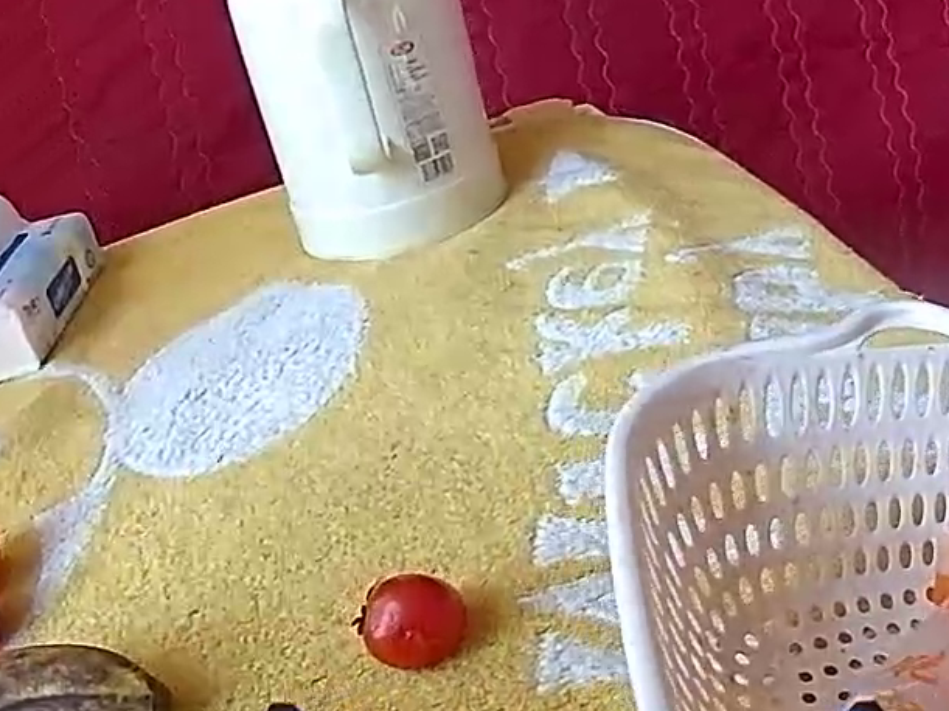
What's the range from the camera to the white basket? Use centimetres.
23.6 cm.
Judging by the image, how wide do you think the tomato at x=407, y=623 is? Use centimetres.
2.9 cm.
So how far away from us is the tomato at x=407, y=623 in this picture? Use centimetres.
25.7 cm.
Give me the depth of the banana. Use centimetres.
25.4 cm.
